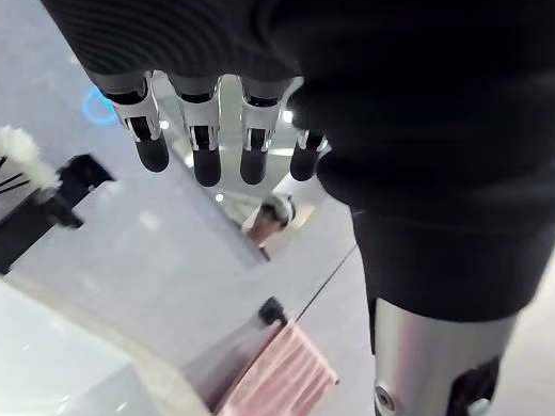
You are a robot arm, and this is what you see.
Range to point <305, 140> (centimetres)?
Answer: 17.2 centimetres.
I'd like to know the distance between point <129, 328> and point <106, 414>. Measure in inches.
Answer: Approximately 8.4 inches.
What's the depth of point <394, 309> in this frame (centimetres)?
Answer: Somewhere near 8.2 centimetres.
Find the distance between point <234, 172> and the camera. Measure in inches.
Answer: That's 24.2 inches.
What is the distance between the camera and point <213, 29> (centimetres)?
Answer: I'd say 7.2 centimetres.
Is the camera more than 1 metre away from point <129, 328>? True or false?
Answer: False.
